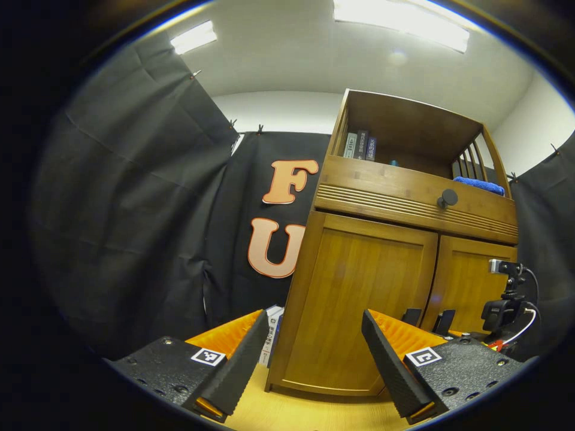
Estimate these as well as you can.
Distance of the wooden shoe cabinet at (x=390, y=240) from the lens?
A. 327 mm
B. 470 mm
A

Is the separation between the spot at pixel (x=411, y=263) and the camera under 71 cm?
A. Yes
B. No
A

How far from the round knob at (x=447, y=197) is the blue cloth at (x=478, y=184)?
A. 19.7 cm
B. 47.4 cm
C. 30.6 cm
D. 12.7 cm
A

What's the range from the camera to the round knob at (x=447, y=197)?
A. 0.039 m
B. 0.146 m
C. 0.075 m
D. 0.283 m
D

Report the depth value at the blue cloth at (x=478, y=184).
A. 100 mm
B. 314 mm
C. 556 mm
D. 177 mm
B

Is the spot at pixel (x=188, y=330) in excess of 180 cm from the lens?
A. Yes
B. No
B

